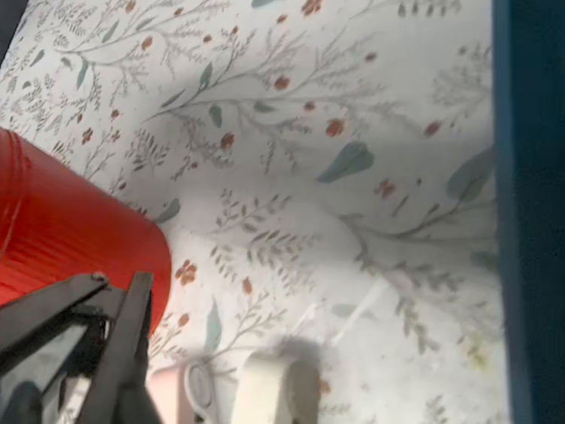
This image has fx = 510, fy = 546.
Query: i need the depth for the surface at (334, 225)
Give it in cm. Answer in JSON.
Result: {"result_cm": 31.8}
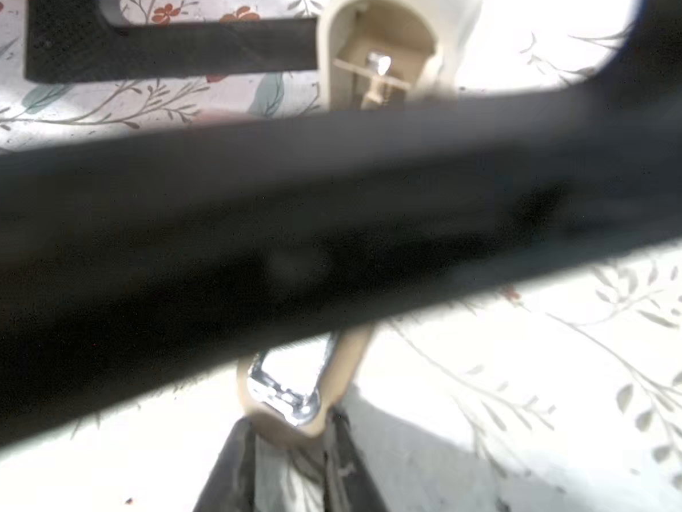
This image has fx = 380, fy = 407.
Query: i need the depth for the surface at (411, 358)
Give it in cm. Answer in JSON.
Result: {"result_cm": 10.9}
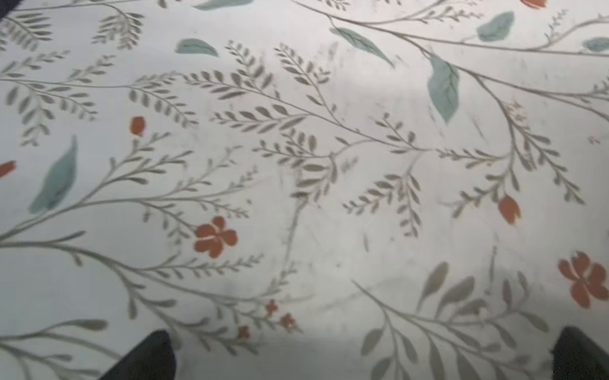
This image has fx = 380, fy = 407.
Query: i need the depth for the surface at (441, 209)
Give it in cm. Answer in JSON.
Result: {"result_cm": 14.1}
